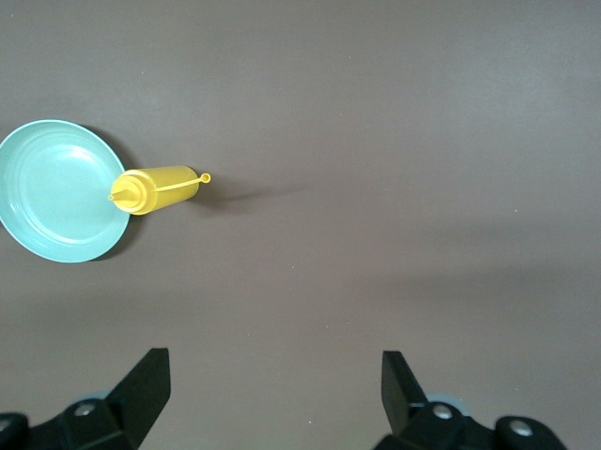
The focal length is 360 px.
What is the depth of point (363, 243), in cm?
51.8
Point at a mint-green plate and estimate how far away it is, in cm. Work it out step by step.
Position in the image: (59, 171)
Endpoints: (64, 121), (64, 262)
Apparent size = 262 - 121 = 141 px
True size ≈ 19.7 cm
Distance from the camera = focal length · true size / apparent size = 360 · 19.7 / 141 = 50.3 cm
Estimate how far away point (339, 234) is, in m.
0.517
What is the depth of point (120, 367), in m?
0.577
